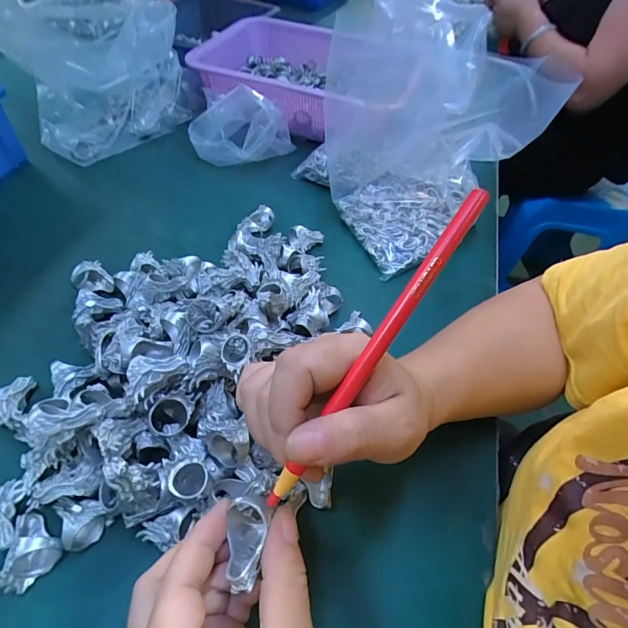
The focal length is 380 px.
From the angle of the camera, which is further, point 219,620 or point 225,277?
point 225,277

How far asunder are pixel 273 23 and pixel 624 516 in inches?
28.26

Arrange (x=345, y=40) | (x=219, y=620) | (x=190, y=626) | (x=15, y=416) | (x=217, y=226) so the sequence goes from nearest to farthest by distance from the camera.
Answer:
1. (x=190, y=626)
2. (x=219, y=620)
3. (x=15, y=416)
4. (x=217, y=226)
5. (x=345, y=40)

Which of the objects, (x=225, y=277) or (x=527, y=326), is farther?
(x=225, y=277)

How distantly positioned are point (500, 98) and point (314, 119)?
0.840 ft

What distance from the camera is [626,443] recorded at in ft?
0.583

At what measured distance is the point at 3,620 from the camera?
8.55 inches

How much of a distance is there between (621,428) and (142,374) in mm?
263

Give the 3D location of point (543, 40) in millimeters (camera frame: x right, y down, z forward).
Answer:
(377, -449, 628)

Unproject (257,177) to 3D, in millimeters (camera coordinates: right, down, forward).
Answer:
(-73, -175, 490)

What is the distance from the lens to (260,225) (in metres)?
0.437

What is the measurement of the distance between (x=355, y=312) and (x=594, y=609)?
0.795 ft

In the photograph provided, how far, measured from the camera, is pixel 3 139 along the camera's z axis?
0.443 m

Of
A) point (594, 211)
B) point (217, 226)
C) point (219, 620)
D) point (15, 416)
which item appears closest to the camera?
point (219, 620)

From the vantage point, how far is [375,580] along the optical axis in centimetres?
24.0

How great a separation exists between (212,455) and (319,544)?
0.091 m

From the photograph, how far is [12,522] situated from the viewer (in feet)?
0.769

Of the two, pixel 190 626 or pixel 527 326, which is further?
pixel 527 326

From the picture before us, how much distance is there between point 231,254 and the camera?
33.8cm

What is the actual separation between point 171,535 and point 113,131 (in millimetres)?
522

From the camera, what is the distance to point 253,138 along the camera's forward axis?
0.470 m

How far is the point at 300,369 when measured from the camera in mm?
163

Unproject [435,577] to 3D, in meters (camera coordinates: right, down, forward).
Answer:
(0.077, 0.167, 0.242)
